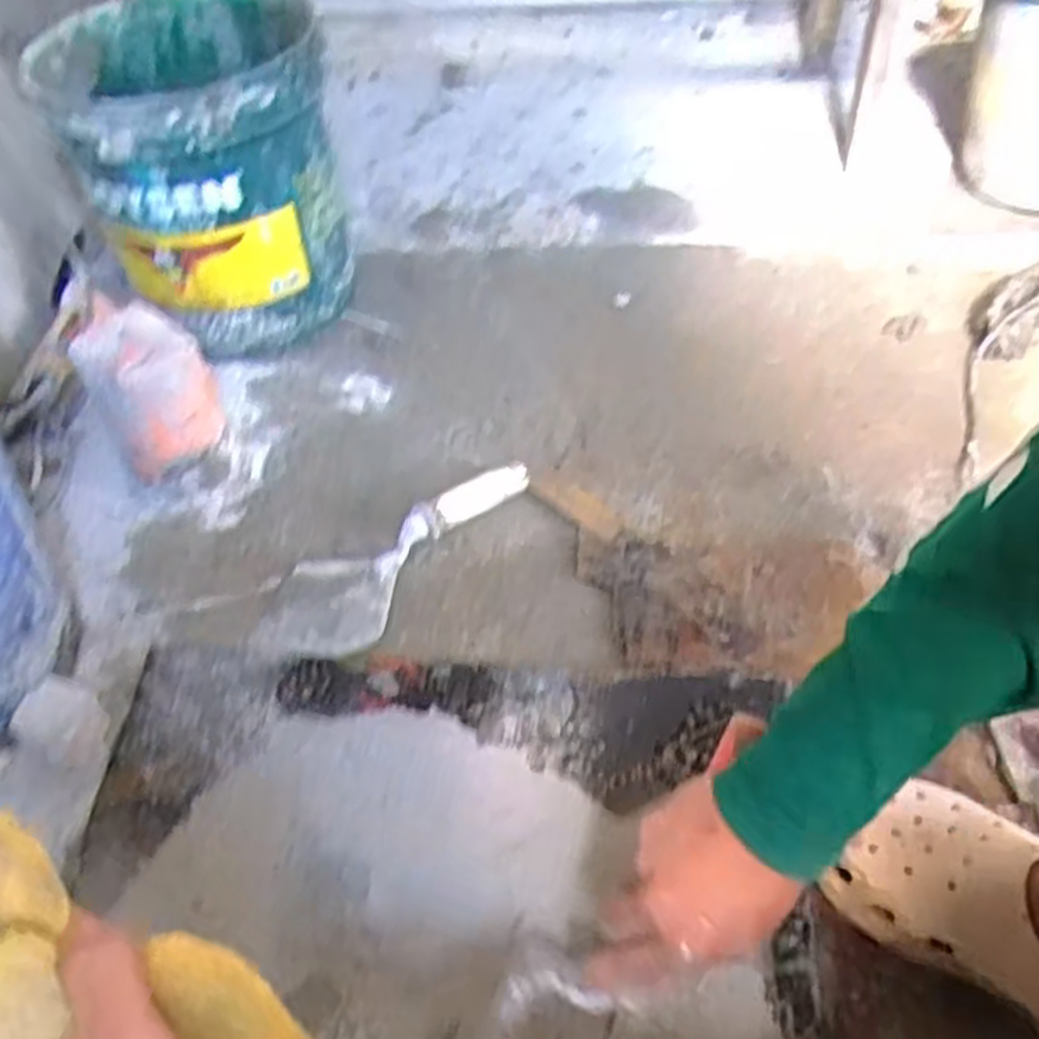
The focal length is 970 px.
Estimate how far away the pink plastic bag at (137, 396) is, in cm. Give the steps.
Edge pixels: (95, 292), (196, 457)
Physical span ≈ 18.3 cm
Apparent span = √((196 - 95)² + (457 - 292)²) = 193 px
Distance = focal length × physical span / apparent span = 970 × 18.3 / 193 = 92.0 cm
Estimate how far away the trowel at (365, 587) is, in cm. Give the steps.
Edge pixels: (258, 623), (526, 489)
Physical span ≈ 27.7 cm
Apparent span = √((526 - 258)² + (623 - 489)²) = 300 px
Distance = focal length × physical span / apparent span = 970 × 27.7 / 300 = 89.6 cm
